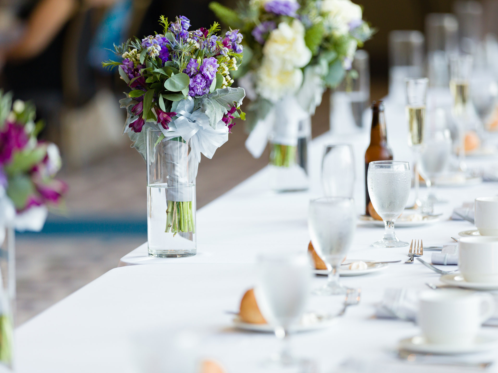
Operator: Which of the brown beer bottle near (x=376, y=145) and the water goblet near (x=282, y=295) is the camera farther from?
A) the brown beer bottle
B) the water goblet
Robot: A) the brown beer bottle
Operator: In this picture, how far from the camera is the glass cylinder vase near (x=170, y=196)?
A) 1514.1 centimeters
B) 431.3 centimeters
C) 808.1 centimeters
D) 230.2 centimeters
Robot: D) 230.2 centimeters
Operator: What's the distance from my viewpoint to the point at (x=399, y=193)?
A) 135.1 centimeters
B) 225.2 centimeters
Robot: B) 225.2 centimeters
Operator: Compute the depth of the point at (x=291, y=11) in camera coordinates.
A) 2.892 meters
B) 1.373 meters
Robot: A) 2.892 meters
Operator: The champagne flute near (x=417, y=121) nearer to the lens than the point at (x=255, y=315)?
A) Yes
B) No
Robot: B) No
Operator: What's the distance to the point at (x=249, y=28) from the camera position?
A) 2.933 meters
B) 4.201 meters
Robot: A) 2.933 meters
